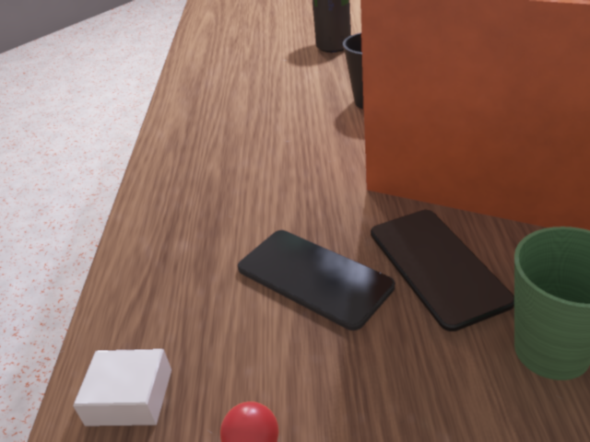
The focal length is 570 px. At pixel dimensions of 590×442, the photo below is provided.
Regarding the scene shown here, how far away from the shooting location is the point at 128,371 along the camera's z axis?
445mm

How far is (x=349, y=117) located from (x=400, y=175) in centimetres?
19.6

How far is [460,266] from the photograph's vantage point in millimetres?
523

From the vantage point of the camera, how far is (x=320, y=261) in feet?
1.799

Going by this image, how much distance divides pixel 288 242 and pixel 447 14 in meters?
0.257

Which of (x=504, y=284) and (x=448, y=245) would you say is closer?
(x=504, y=284)

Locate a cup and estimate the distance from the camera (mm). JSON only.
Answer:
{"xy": [573, 276], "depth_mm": 438}

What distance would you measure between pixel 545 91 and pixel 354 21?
63.7 centimetres

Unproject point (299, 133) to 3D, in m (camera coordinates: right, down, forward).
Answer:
(0.006, -0.115, 0.758)

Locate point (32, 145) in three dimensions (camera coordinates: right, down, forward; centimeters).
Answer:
(-102.7, -29.5, 229.1)

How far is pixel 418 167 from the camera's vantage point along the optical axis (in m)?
0.594

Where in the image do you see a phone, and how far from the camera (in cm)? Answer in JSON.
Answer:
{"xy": [442, 271], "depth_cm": 52.1}

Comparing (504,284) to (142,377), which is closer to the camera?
(142,377)

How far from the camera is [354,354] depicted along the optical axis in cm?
47.0

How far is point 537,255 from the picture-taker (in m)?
0.432

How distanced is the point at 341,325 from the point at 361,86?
1.272 feet

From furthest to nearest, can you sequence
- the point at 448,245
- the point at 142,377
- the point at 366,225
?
the point at 366,225
the point at 448,245
the point at 142,377

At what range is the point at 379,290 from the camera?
1.676 feet

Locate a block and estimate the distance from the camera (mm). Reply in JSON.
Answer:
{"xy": [123, 388], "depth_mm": 433}

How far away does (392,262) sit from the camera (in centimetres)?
54.4
